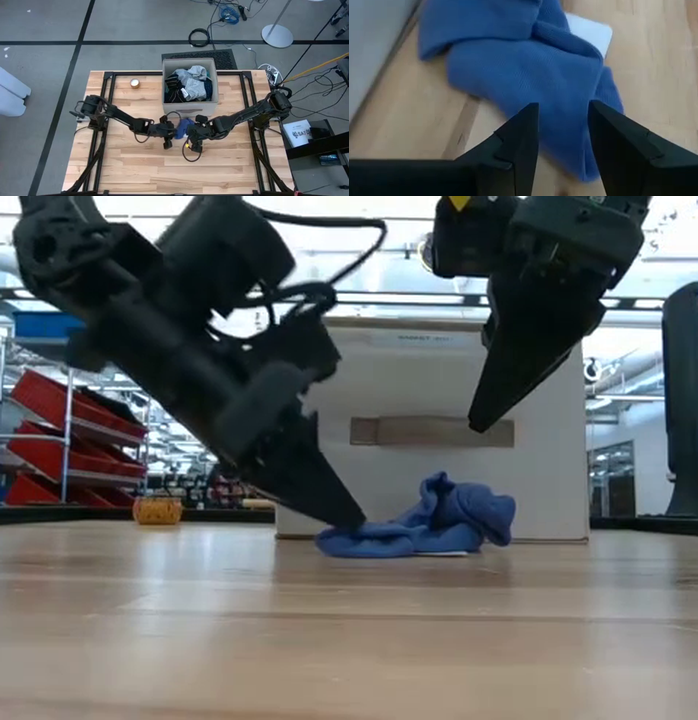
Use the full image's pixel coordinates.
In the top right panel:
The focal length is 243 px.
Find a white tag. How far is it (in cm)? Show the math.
Pixel: (590, 32)
Edges: (571, 14), (608, 44)
Size in pixels = √((608 - 571)² + (44 - 14)²) = 48 px
True size ≈ 3.3 cm
Depth = focal length × true size / size in pixels = 243 × 3.3 / 48 = 16.7 cm
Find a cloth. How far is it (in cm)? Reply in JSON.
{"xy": [520, 47], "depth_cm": 12.7}
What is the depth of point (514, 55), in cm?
12.5
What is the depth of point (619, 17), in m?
0.17
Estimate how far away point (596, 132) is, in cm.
9.3
